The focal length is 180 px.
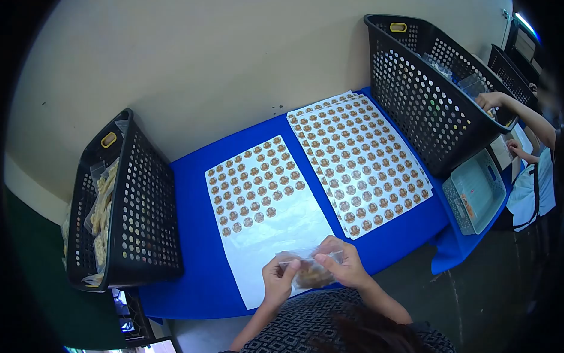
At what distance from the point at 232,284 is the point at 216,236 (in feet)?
0.526

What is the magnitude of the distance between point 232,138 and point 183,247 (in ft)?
1.433

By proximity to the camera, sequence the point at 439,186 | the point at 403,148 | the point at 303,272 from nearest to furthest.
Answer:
the point at 303,272
the point at 439,186
the point at 403,148

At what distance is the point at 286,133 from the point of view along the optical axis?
0.660 m

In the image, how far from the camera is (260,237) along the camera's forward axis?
519 mm

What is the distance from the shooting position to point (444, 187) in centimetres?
42.5

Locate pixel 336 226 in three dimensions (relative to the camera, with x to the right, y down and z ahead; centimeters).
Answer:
(15.2, 14.1, 48.6)

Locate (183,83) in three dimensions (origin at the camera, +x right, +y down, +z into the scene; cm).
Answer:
(-35.0, -32.5, 52.2)

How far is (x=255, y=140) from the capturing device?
671mm

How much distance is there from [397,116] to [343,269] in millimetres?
546

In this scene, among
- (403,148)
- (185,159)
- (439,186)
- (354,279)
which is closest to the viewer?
(354,279)

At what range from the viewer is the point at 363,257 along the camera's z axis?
43.3 cm

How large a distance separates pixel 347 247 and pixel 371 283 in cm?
8.5

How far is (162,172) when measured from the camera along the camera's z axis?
56.1 centimetres

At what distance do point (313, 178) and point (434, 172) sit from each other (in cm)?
40.8

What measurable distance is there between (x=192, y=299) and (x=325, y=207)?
1.765 feet

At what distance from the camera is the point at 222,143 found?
0.668m

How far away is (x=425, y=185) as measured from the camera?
468mm

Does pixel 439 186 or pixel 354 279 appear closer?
pixel 354 279

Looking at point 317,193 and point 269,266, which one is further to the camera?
point 317,193

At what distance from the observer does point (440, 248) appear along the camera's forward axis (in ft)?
1.518

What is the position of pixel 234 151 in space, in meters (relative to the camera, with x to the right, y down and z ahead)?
(-0.178, -0.090, 0.663)

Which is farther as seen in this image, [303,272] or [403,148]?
[403,148]
